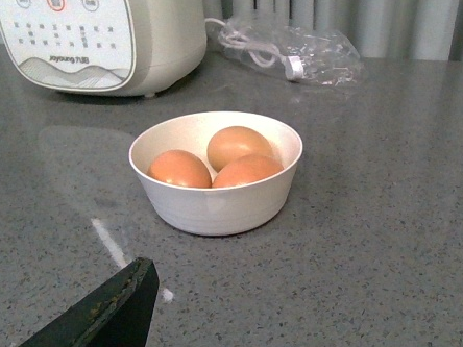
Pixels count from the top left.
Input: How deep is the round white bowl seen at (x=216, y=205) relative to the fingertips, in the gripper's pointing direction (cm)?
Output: 13.3
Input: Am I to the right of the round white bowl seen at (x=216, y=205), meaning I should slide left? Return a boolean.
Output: true
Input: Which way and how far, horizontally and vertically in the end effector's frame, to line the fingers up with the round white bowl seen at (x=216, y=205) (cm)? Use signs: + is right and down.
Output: (-5.0, 7.1)
